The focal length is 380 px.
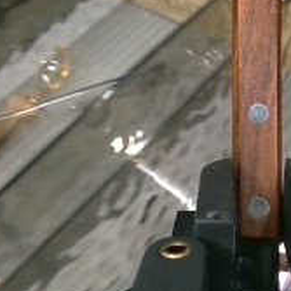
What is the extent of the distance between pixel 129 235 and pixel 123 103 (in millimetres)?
71

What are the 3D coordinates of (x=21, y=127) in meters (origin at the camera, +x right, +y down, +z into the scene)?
(-0.091, -0.013, 0.312)

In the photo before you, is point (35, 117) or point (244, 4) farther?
point (35, 117)

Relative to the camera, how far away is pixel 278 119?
89 millimetres

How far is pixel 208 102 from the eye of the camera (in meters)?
0.197

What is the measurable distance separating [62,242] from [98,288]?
0.186 ft

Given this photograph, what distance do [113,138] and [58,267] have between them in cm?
7.5

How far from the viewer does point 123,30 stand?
348 millimetres

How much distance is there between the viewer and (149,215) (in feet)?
0.686

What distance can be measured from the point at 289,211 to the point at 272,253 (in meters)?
0.010

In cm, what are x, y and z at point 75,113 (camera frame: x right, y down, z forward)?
(-5.1, -2.4, 30.5)

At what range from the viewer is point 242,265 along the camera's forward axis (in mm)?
79

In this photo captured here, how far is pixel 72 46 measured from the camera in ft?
1.154

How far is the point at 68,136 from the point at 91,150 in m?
0.019

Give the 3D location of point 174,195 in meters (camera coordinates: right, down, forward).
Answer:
(0.018, 0.030, 0.222)

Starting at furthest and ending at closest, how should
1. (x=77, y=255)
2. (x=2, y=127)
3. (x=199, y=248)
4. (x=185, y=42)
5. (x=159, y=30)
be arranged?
(x=159, y=30), (x=2, y=127), (x=185, y=42), (x=77, y=255), (x=199, y=248)

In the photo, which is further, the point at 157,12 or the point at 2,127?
the point at 157,12

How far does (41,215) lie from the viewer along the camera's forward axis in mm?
206

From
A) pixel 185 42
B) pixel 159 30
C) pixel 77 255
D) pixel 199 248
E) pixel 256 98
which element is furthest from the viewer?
pixel 159 30

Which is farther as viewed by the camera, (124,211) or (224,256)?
(124,211)

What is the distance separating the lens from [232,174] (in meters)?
0.087

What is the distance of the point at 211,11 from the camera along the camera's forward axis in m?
0.221

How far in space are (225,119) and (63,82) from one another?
16.1 cm
